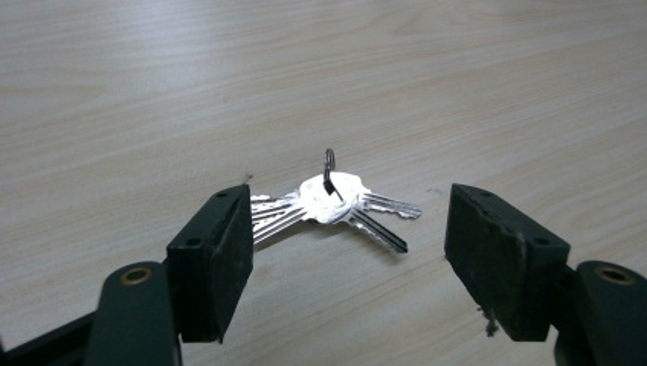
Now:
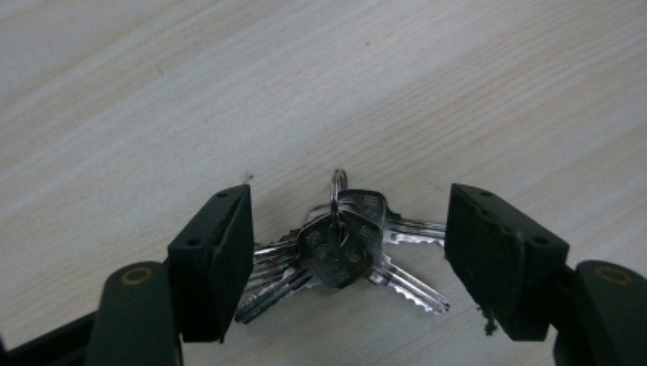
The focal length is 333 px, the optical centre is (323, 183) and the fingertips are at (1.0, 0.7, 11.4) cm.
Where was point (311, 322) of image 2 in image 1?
[301, 259]
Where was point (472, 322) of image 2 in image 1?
[432, 273]
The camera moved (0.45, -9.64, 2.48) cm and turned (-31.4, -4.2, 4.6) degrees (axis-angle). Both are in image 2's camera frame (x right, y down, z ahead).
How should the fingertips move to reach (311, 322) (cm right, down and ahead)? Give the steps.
In image 1: (301, 259)
Lens distortion: small
With the camera's turn undone = (301, 259) rotated by (31.4, 4.2, -4.6) degrees = (324, 72)
Shift in y = 72 − 322 = -250 px
Pixels from centre = 72 − 183 = -111 px
Depth = (focal length × move down − pixels from centre × move ahead) ÷ shift = (333 × (-9.64) − (-111) × 2.48) ÷ (-250) = (-3210.12 − (-275.28)) ÷ (-250) = -2934.84 ÷ (-250) = 11.7 cm
Right of the camera = (x − centre x) × depth ÷ focal length = (311 − 323) × 11.7 ÷ 333 = -0.4 cm
Down from the camera = (y − centre y) × depth ÷ focal length = (322 − 183) × 11.7 ÷ 333 = 4.9 cm
From the fingertips = (right, down, depth) − fingertips = (-0.4, 4.9, 11.7) − (1.0, 0.7, 11.4) = (-1.4, 4.2, 0.3) cm
Between the fingers? no
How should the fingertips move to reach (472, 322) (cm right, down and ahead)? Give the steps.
In image 1: (432, 273)
Lens distortion: small
With the camera's turn undone = (432, 273) rotated by (31.4, 4.2, -4.6) degrees = (461, 75)
Shift in y = 75 − 322 = -247 px
Pixels from centre = 75 − 183 = -108 px
Depth = (focal length × move down − pixels from centre × move ahead) ÷ shift = (333 × (-9.64) − (-108) × 2.48) ÷ (-247) = (-3210.12 − (-267.84)) ÷ (-247) = -2942.28 ÷ (-247) = 11.9 cm
Right of the camera = (x − centre x) × depth ÷ focal length = (472 − 323) × 11.9 ÷ 333 = 5.3 cm
Down from the camera = (y − centre y) × depth ÷ focal length = (322 − 183) × 11.9 ÷ 333 = 5.0 cm
From the fingertips = (right, down, depth) − fingertips = (5.3, 5.0, 11.9) − (1.0, 0.7, 11.4) = (4.3, 4.3, 0.5) cm
Between the fingers? no
